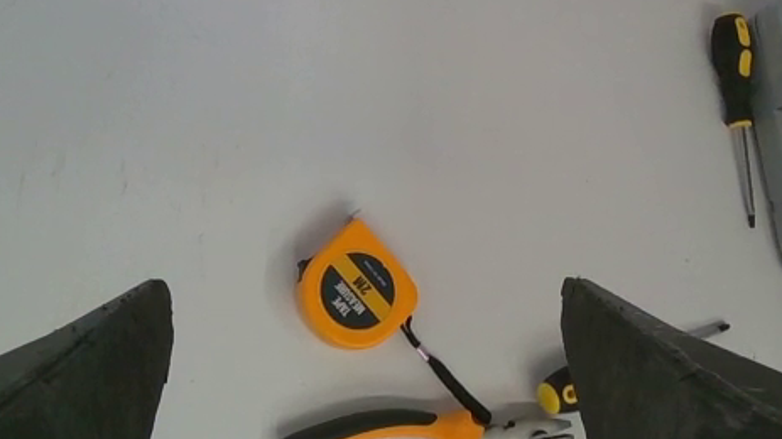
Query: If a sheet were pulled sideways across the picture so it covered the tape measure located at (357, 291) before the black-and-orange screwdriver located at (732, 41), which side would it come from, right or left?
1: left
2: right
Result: 1
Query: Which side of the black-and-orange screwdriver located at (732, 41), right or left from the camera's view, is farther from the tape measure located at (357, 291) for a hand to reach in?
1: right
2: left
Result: 1
